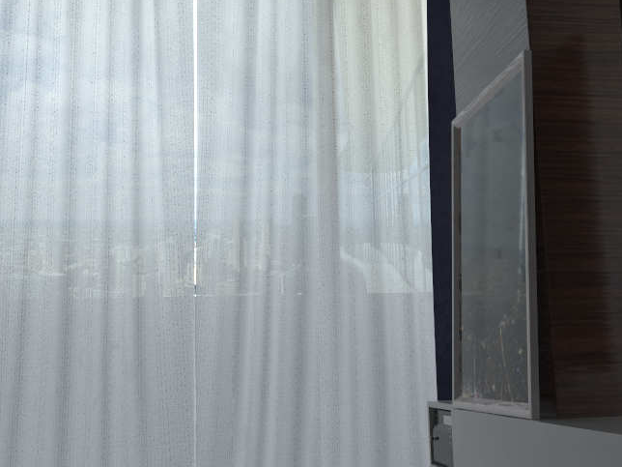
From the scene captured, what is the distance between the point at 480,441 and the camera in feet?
5.91

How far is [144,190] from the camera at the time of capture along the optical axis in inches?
125

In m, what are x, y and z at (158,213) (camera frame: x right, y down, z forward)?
(-0.56, -0.08, 3.21)

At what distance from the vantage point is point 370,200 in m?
3.26

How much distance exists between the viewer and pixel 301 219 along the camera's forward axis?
10.6 ft

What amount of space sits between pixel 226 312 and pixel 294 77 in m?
0.95

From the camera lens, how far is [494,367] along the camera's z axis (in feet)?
5.77

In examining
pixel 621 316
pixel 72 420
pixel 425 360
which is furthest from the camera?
pixel 425 360

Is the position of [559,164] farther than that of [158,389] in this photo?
No

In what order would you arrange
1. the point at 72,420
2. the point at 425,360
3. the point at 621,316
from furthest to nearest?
the point at 425,360 > the point at 72,420 > the point at 621,316

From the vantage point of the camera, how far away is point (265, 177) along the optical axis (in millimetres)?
3277

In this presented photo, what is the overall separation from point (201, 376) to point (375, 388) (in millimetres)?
635

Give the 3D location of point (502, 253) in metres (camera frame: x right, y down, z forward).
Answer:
(0.39, 0.04, 1.74)

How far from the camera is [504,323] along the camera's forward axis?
1713 mm

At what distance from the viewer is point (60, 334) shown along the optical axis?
10.0ft

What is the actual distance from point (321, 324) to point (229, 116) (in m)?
0.88

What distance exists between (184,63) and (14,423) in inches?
56.4

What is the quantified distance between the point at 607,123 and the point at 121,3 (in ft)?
7.35

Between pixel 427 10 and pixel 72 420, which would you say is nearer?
pixel 72 420

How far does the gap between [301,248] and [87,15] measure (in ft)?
3.97

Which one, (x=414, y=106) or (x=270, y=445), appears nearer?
(x=270, y=445)

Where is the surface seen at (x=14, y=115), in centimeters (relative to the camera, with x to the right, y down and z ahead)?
(-109, -44, 319)

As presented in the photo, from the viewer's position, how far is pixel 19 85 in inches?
127
